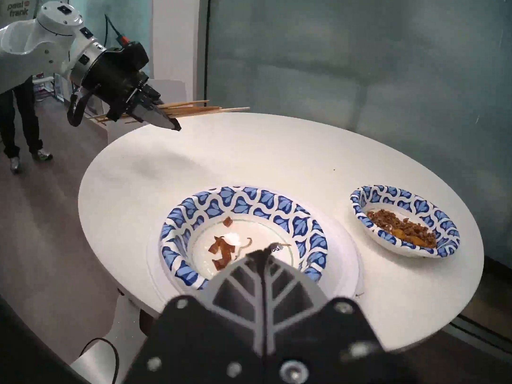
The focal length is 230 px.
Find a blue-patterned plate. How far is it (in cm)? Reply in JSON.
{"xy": [265, 217], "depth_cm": 32.3}
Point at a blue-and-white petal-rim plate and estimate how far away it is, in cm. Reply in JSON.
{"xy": [398, 200], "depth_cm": 41.6}
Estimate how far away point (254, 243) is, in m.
0.30
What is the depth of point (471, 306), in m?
0.94
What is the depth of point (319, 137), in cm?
76.5
